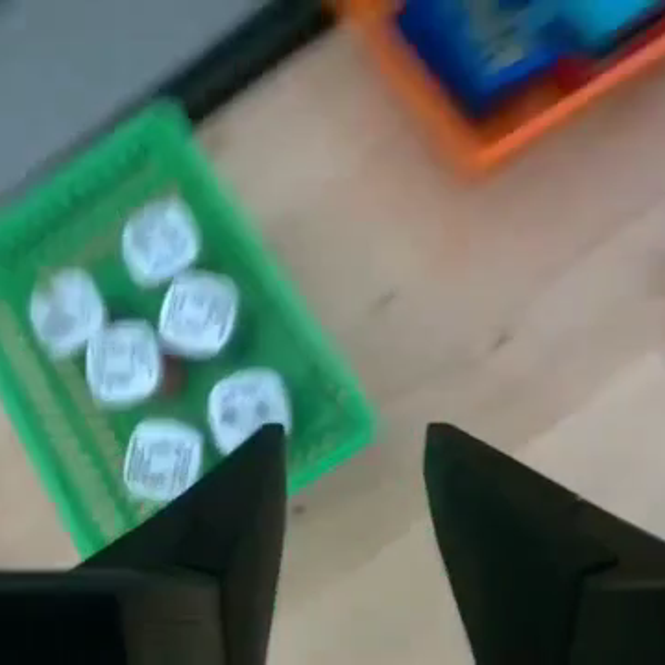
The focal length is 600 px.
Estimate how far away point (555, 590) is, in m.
0.062
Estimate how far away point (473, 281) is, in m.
0.255
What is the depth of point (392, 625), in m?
0.239
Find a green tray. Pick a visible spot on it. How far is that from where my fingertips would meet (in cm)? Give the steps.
Where the fingertips would meet: at (352, 444), depth: about 11.0 cm
Green tray: at (54, 193), depth: about 23.8 cm
Ahead = object depth - fingertip depth = 23.8 - 11.0 = 12.8 cm
Right of the fingertips: about -10.7 cm
Down from the fingertips: about -7.8 cm
Total distance = sqrt(ahead^2 + right^2 + down^2) = sqrt(12.8^2 + (-10.7)^2 + (-7.8)^2) = 18.4 cm
